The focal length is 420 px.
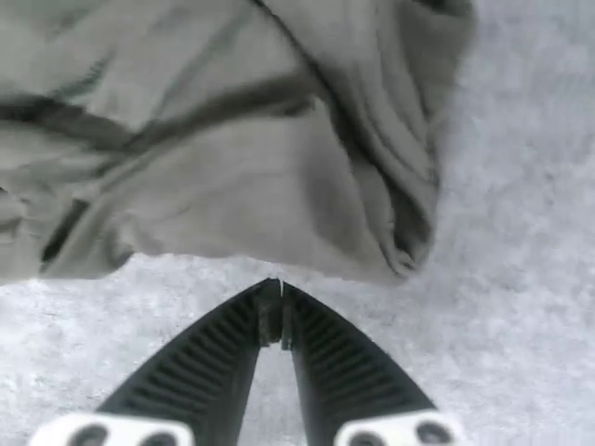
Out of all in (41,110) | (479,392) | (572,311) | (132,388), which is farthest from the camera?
(479,392)

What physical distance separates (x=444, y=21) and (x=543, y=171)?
0.212 feet

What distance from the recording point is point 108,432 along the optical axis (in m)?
0.071

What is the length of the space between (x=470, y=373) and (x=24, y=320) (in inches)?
8.62

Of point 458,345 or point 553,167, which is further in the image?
point 458,345

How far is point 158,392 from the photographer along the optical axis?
0.084 meters

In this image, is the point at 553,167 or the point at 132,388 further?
the point at 553,167

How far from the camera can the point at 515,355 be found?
0.193m

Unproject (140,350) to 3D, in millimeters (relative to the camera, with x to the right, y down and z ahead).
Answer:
(-83, 64, 211)

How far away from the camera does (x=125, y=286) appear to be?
190 mm

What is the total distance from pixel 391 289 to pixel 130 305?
12.0cm

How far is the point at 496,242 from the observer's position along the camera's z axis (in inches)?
6.41

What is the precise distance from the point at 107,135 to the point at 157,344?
117mm

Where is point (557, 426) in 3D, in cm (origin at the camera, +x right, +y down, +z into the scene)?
(13.0, 10.6, 21.8)

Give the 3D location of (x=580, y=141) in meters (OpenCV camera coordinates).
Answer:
(0.091, -0.027, 0.139)

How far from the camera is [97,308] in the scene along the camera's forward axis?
0.198 meters

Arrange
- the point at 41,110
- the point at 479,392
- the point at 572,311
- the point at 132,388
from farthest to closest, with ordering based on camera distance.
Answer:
1. the point at 479,392
2. the point at 572,311
3. the point at 41,110
4. the point at 132,388

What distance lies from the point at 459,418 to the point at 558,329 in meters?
0.072

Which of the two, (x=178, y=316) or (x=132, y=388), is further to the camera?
(x=178, y=316)

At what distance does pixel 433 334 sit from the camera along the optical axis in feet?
0.624

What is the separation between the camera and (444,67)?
124mm

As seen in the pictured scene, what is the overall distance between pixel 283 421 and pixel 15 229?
0.161m

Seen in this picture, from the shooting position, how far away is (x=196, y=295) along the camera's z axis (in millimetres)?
189
